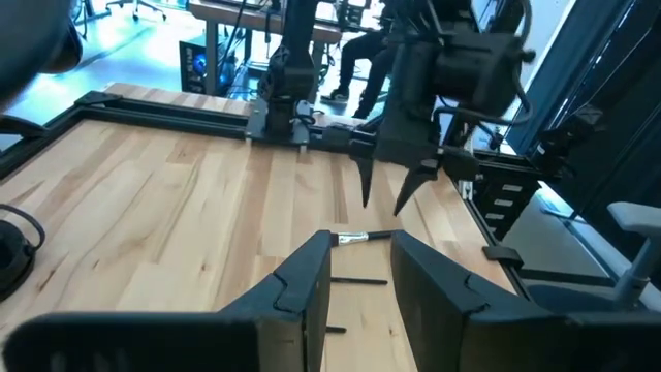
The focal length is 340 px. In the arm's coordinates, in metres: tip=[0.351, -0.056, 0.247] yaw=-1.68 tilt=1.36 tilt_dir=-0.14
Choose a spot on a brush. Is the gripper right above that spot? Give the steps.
Brush: at (356, 238)
Spot straight below the gripper: below the picture
Error right in the picture ≈ 0.059 m
Error up in the picture ≈ 0.298 m
Picture right, in the arm's axes = (cos(yaw), sin(yaw)) = (cos(-1.68), sin(-1.68)) = (-0.109, -0.994)
Picture up, in the arm's axes = (-sin(yaw), cos(yaw)) = (0.994, -0.109)
Move = error right × picture right + error up × picture up = 0.059 × (-0.109, -0.994) + 0.298 × (0.994, -0.109) = (0.290, -0.091) m
New position = tip + move = (0.351, -0.056) + (0.290, -0.091) = (0.641, -0.147) m
Distance to move = √(0.290² + (-0.091)²) = 0.304 m
Lined up (within 0.02 m)? 0.304 ≥ 0.02, so no
